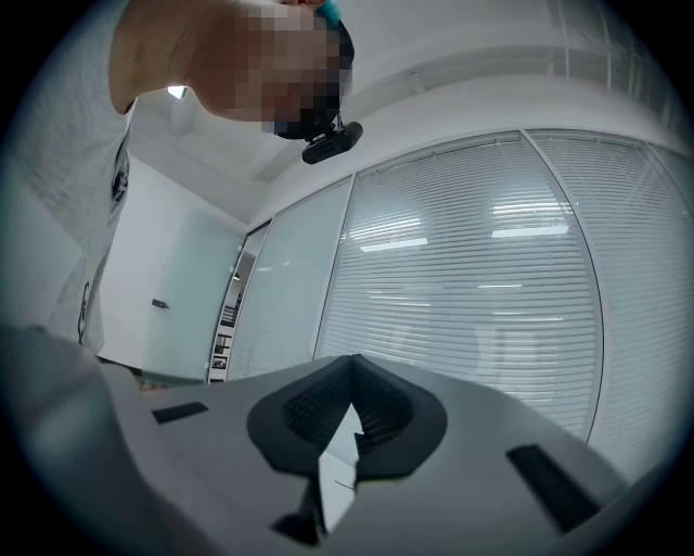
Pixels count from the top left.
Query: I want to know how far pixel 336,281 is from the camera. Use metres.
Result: 0.806 metres
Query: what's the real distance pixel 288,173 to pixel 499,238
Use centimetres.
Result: 243.3 centimetres
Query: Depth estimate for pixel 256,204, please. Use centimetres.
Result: 232.1 centimetres
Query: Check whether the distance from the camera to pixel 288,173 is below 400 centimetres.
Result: yes
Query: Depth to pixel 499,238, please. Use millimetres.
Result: 445 millimetres
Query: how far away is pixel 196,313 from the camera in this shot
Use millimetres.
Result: 1567 millimetres
